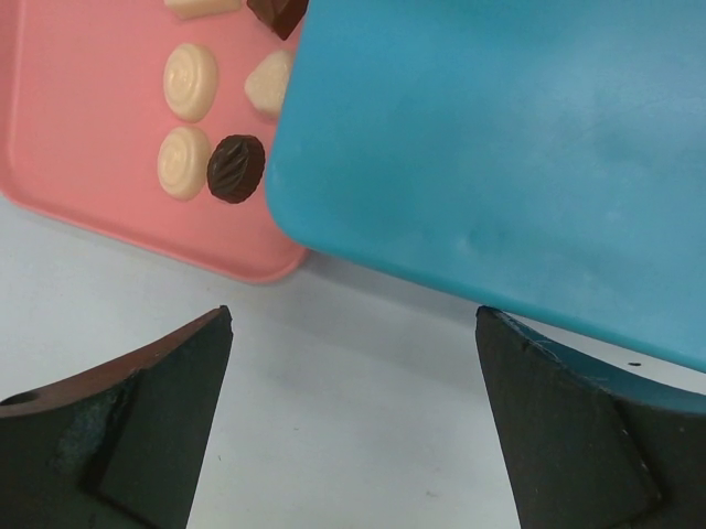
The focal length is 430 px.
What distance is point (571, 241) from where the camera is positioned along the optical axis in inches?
4.97

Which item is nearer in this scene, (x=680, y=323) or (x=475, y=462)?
(x=680, y=323)

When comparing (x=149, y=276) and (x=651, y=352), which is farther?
(x=149, y=276)

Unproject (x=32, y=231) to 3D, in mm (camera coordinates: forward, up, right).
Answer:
(274, 23, -208)

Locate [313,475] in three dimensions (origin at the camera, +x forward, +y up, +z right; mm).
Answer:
(238, -115, -24)

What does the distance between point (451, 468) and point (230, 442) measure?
12.7cm

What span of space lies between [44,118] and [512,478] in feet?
1.013

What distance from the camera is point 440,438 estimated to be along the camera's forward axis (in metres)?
0.216

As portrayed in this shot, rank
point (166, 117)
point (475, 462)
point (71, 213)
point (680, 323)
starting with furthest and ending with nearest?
point (71, 213) > point (166, 117) > point (475, 462) > point (680, 323)

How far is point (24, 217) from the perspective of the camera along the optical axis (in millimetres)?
275

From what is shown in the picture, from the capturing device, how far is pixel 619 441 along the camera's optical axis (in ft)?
0.226

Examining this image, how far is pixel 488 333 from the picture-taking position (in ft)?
0.449

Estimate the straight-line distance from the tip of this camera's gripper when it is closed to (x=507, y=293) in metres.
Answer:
0.052

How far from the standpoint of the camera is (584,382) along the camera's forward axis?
0.274 feet

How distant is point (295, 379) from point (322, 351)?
0.024 metres

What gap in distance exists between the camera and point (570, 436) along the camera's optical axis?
0.085m

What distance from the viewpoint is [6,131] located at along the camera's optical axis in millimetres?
264

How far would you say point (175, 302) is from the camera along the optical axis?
25.0cm

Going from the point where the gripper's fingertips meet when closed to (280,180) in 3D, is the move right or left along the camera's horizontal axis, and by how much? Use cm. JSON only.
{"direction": "left", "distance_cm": 2.5}

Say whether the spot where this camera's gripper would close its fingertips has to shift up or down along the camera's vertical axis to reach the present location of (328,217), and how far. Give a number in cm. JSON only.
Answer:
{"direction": "up", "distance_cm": 3.5}

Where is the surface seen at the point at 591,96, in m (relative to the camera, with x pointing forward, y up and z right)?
(0.122, 0.049, 0.067)

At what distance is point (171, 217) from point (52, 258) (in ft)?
0.321

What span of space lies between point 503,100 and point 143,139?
0.200 m

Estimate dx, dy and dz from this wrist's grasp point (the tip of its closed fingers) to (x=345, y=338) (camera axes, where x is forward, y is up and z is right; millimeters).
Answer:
(75, -19, -4)

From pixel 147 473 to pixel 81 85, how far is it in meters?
0.246

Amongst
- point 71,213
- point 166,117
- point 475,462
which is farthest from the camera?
point 71,213

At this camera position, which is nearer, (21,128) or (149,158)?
(149,158)
